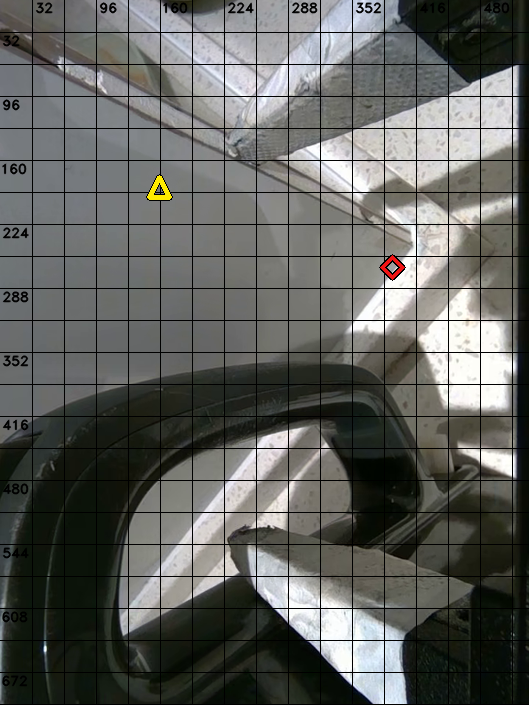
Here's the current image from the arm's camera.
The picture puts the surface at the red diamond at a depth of 22 centimeters.
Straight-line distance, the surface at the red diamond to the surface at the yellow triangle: 13 centimeters.
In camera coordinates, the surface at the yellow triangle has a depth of 11 centimeters.
